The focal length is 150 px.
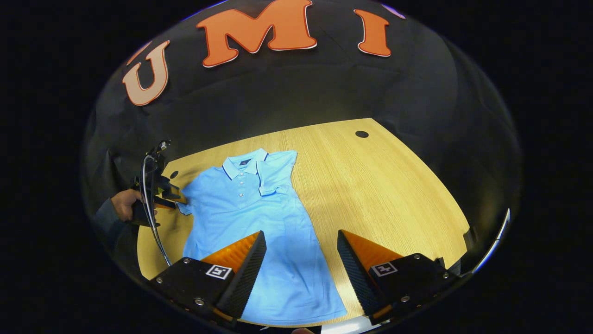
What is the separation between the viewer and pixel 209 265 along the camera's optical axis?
6.5 centimetres

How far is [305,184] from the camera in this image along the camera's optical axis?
377 mm

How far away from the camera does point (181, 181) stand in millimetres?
455

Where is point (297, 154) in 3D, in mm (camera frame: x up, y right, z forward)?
(58, 0, 471)

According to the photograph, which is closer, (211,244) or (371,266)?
(371,266)

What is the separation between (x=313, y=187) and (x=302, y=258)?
0.637 feet

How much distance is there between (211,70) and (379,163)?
62.1 centimetres

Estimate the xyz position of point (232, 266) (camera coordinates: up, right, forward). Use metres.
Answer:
(-0.075, -0.045, 0.076)

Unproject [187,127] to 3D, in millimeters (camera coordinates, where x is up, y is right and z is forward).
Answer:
(201, -453, 465)

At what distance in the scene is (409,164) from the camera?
1.220ft

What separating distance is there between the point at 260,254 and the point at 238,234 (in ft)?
0.670

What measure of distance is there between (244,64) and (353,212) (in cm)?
55.0

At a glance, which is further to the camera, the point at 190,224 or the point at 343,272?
the point at 190,224

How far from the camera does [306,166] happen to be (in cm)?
43.1

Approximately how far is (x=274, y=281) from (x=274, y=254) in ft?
0.212

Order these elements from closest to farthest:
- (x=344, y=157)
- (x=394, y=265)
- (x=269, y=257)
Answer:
(x=394, y=265) → (x=269, y=257) → (x=344, y=157)

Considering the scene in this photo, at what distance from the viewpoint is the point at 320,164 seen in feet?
1.407

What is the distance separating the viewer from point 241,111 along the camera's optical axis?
0.480 m

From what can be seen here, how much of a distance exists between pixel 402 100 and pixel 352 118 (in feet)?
0.890

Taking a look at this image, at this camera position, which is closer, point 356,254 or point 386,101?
point 356,254

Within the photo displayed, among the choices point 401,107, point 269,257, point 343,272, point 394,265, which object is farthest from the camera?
point 401,107

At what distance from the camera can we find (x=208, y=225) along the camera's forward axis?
11.54 inches

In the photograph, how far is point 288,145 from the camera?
0.525 m
